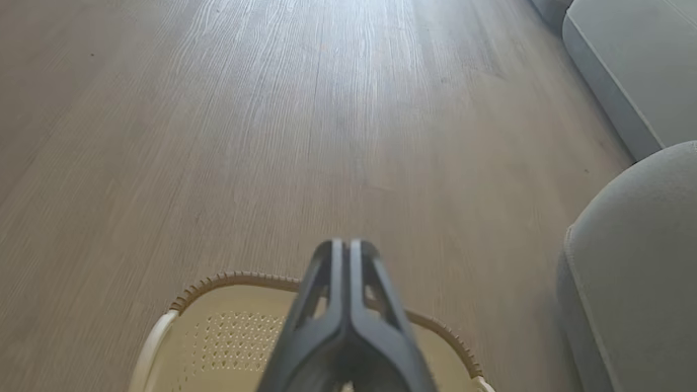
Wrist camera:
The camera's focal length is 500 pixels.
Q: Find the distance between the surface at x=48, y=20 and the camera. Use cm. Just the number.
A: 88.1
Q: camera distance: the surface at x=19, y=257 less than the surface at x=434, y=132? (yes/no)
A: yes
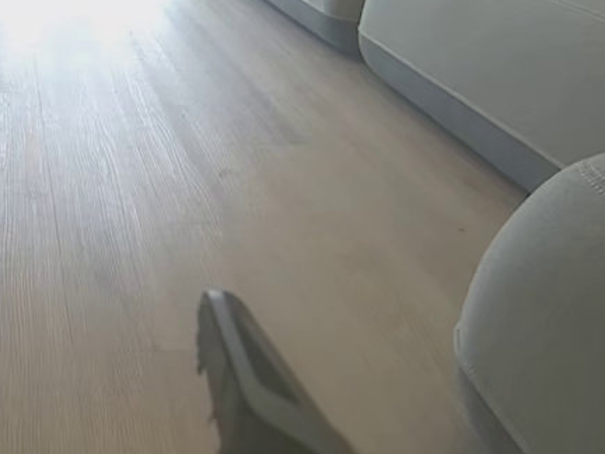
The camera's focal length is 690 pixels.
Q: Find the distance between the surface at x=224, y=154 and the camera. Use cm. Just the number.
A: 134.6
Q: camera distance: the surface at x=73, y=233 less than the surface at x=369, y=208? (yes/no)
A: yes
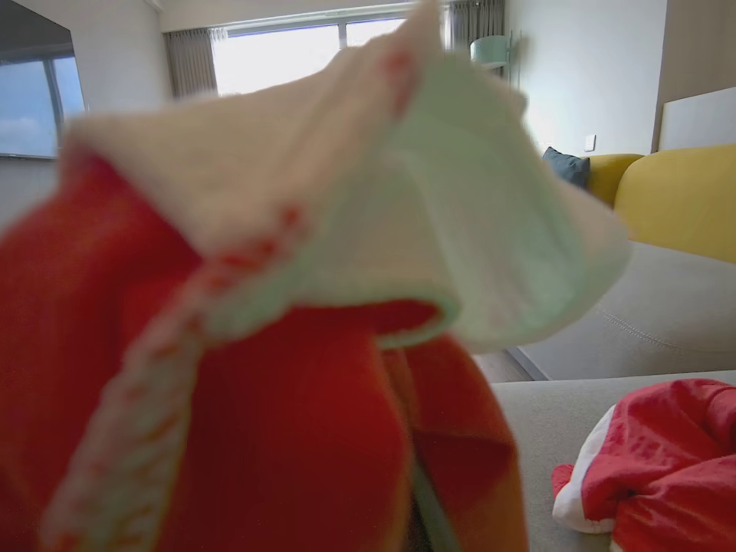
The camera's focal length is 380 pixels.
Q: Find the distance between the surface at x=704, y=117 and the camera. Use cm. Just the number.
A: 151.8
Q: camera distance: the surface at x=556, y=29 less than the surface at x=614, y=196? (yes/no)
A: no
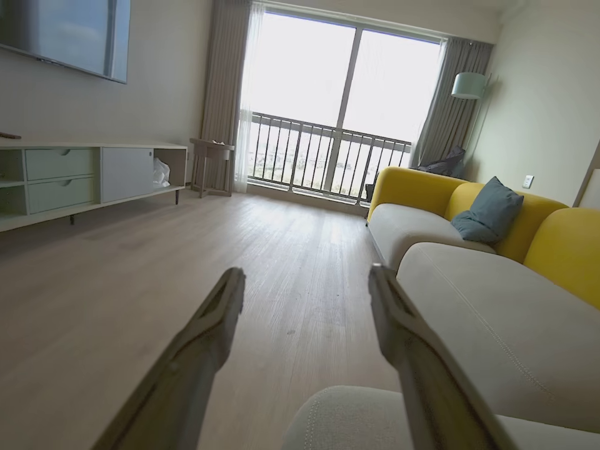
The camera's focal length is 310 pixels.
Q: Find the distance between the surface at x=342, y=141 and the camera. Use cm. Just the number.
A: 348.3
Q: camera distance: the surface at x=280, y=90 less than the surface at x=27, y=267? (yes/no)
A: no
